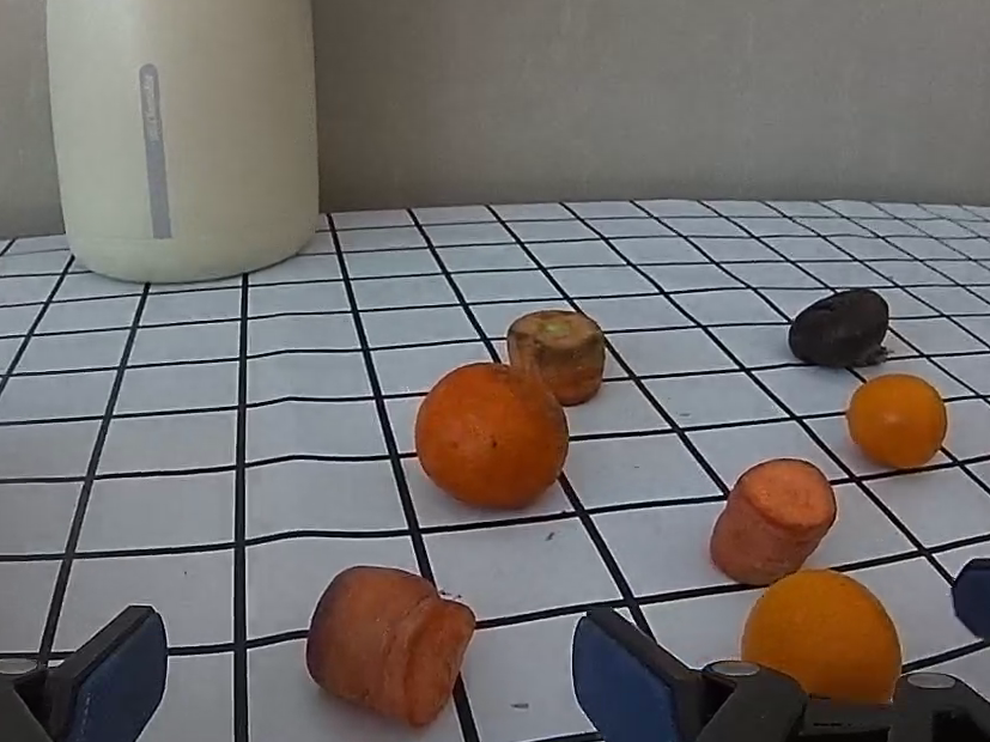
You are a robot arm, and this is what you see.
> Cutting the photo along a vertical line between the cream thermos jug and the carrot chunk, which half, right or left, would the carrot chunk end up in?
right
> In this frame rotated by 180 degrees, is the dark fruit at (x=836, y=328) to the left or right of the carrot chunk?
left
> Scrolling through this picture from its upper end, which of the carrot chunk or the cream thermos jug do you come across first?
the cream thermos jug
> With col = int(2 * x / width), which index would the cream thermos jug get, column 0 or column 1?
column 0
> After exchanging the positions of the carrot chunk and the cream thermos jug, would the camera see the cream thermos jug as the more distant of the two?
no
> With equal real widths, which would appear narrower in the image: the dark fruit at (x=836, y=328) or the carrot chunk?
the dark fruit
